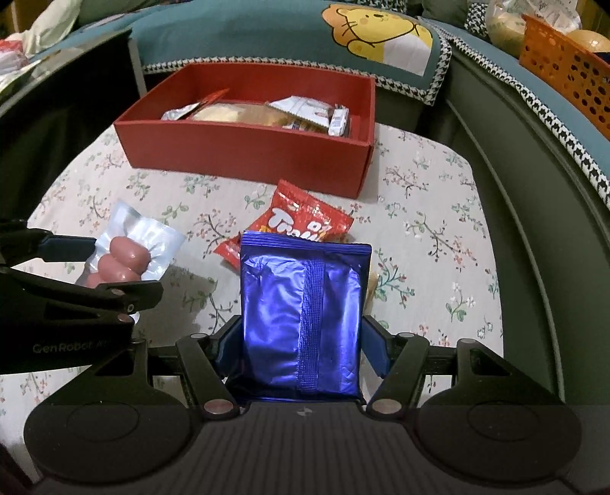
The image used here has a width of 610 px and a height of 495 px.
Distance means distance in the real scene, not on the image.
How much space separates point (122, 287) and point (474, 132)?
55.1 cm

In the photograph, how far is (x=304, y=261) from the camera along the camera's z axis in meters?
0.145

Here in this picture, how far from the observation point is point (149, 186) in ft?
0.934

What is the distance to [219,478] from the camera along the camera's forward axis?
35 millimetres

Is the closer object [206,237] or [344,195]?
[206,237]

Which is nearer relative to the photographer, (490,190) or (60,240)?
(60,240)

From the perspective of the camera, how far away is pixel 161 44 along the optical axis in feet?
1.474

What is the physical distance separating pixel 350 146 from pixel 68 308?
23.1cm

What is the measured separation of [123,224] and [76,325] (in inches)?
4.82

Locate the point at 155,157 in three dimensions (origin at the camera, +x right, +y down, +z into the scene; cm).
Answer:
(-17.0, -11.3, 28.2)

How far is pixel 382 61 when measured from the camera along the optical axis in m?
0.457

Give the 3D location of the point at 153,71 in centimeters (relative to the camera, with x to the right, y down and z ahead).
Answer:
(-35.6, -44.1, 50.0)

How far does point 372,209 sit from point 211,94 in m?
0.300

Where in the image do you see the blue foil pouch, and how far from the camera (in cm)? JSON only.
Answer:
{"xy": [301, 316], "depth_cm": 13.5}

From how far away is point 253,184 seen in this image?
0.949 ft

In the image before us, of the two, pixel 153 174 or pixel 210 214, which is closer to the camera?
pixel 210 214

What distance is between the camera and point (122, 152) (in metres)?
0.318

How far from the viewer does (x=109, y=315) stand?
0.305ft
